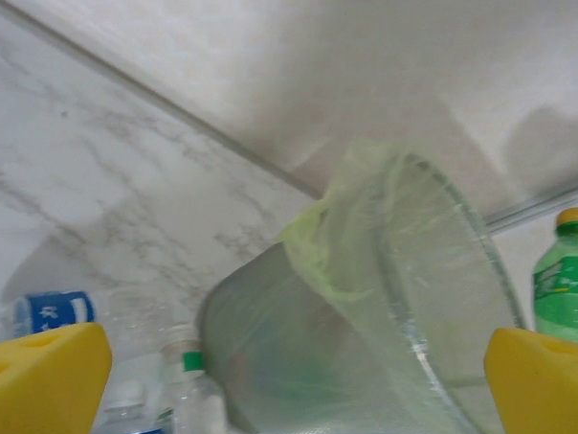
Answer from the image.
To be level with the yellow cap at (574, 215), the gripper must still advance 21.9 centimeters.
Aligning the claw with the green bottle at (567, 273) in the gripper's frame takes 21.2 centimeters right and 10.2 centimeters down.
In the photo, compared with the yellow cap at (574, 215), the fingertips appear lower.
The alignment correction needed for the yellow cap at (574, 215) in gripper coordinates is 23.7 centimeters right and 7.5 centimeters down.
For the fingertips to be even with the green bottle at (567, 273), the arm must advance 17.2 centimeters.
